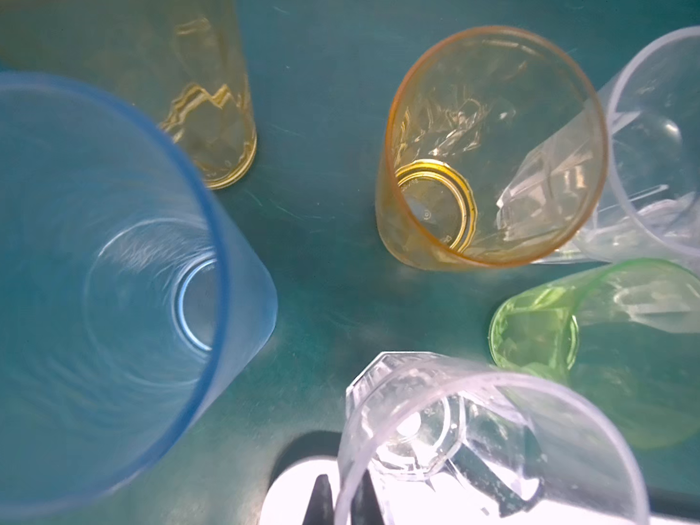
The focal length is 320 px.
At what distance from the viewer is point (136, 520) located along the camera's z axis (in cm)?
17.7

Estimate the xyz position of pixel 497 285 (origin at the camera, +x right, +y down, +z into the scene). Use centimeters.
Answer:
(9.6, 1.6, 21.5)

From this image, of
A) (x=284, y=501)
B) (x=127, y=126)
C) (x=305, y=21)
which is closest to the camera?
(x=127, y=126)

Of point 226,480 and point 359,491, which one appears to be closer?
point 359,491

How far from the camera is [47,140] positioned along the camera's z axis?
0.071 meters

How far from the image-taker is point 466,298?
0.212 meters

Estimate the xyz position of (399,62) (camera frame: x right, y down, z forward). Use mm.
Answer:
(31, -120, 227)

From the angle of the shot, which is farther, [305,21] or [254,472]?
[305,21]

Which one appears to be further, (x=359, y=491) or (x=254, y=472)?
(x=254, y=472)

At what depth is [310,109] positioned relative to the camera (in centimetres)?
21.8

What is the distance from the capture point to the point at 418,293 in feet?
0.688

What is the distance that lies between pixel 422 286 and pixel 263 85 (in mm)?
159

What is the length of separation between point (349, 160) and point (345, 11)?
9.2 cm

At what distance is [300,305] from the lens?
0.202m

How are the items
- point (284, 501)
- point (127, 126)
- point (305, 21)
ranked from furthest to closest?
point (305, 21) → point (284, 501) → point (127, 126)

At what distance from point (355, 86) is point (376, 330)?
14.9 centimetres

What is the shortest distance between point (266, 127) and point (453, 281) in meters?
0.153

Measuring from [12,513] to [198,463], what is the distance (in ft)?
0.487

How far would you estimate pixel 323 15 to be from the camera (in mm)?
226

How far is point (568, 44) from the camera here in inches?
9.40

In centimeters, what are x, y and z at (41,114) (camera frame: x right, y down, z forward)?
(-6.4, -2.8, 6.7)

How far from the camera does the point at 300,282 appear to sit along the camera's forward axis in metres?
0.204

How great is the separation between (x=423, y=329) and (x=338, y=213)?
0.291 ft
